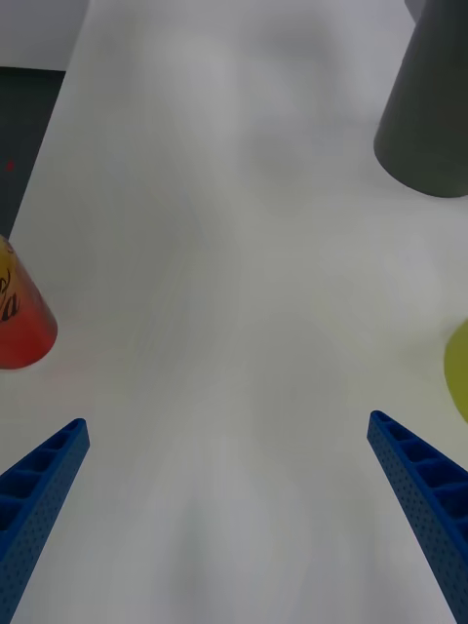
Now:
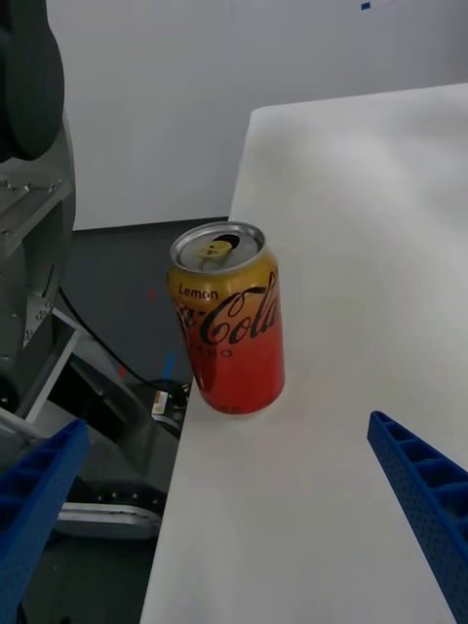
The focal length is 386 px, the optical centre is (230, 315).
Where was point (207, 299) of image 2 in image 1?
out of view
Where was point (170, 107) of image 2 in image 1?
out of view
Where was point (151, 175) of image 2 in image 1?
out of view
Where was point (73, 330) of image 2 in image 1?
out of view
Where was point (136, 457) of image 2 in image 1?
out of view
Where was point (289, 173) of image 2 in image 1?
[120, 86]
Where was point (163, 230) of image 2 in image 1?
[23, 84]
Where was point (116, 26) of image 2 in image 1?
out of view
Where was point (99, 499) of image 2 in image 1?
out of view
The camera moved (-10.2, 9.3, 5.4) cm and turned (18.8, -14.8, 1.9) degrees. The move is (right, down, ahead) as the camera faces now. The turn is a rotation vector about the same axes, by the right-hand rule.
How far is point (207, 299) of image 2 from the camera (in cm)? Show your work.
In image 1: out of view, so can't triangulate
Depth: about 21.3 cm
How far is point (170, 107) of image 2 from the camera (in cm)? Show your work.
In image 1: out of view, so can't triangulate
Depth: about 169.4 cm
